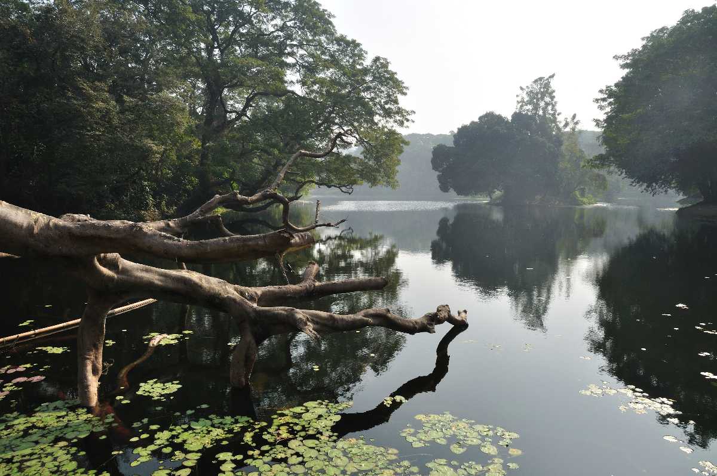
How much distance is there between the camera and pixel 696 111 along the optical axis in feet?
130

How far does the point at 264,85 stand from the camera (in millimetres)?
32812

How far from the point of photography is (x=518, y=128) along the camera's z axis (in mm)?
79125

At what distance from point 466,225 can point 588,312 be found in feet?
92.3

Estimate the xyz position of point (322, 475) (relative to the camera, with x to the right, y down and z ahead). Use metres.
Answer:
(-0.39, 2.62, 4.69)

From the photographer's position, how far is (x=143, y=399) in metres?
6.55

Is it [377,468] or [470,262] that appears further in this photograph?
[470,262]

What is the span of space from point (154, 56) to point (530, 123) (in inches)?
2696

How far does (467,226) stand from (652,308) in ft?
87.5

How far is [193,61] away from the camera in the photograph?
32.2 m

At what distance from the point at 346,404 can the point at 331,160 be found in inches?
1267

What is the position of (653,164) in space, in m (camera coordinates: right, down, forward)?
(30.29, -7.57, 43.75)

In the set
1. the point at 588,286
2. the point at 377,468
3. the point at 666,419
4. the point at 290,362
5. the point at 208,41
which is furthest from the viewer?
the point at 208,41

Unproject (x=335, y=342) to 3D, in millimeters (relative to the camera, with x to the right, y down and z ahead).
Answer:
(-518, 2359, 9602)

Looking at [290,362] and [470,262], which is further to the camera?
[470,262]

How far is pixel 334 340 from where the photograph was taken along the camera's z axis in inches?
382

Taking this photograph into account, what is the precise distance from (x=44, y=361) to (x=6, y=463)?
3.75 meters

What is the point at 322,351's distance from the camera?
9039mm

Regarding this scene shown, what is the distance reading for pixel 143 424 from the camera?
5832 millimetres

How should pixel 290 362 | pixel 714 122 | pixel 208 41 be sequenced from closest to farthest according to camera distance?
pixel 290 362
pixel 208 41
pixel 714 122

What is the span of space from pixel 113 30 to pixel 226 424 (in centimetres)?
2833

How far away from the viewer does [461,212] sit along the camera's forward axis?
58.8 metres
